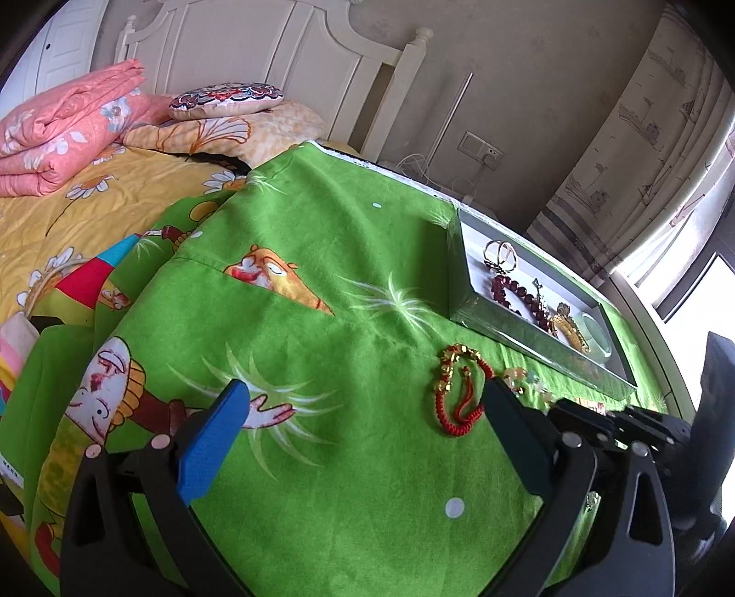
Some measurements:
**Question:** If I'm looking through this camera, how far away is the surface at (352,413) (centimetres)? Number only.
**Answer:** 13.4

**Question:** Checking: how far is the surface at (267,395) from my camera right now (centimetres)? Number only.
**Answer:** 12.4

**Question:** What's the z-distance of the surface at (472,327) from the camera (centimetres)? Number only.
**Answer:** 21.1

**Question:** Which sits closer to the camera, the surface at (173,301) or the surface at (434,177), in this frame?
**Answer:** surface at (173,301)

